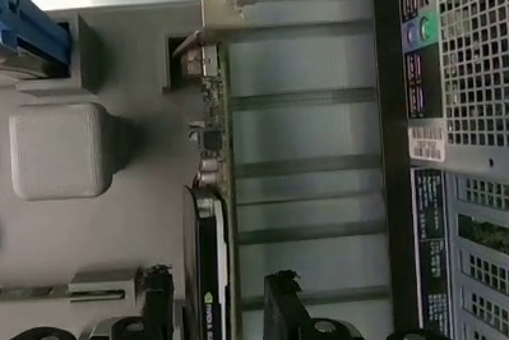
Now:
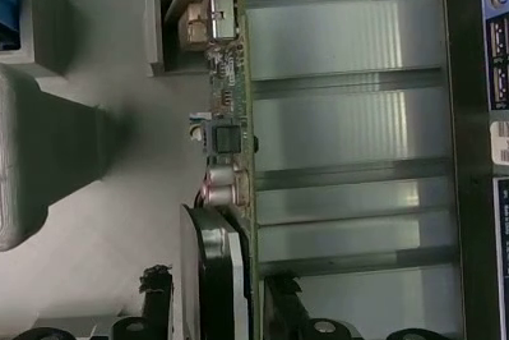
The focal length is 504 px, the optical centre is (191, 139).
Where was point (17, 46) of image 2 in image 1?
[68, 75]
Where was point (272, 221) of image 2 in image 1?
[248, 201]
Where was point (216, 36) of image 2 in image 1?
[205, 74]
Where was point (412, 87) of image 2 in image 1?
[354, 101]
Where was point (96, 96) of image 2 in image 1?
[120, 109]
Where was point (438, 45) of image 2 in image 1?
[372, 70]
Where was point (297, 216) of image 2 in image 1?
[269, 197]
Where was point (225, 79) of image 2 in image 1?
[212, 100]
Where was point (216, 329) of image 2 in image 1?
[205, 262]
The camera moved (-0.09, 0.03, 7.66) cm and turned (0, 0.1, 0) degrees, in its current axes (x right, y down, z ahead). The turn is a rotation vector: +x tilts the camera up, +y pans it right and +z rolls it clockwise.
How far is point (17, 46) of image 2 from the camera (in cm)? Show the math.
In image 1: (68, 75)
Lens distortion: small
Without the rotation = (68, 75) rotated by (0, -0.1, 0) degrees = (67, 75)
Parallax in x = 67 - 17 = 50 px
Pixels from centre = 67 - 191 = -124 px
Depth = (focal length · move right - pixels from centre · move ahead) / parallax = (504 · (-0.09) - (-124) · 7.66) / 50 = (-45.36 - (-949.84)) / 50 = 904.48 / 50 = 18.1 cm
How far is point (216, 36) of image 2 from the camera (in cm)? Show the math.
In image 1: (205, 74)
Lens distortion: small
Without the rotation = (205, 74) rotated by (0, -0.1, 0) degrees = (204, 74)
Parallax in y = 74 - 36 = 38 px
Pixels from centre = 74 - 139 = -65 px
Depth = (focal length · move down - pixels from centre · move ahead) / parallax = (504 · 0.03 - (-65) · 7.66) / 38 = (15.12 - (-497.9)) / 38 = 513.02 / 38 = 13.5 cm
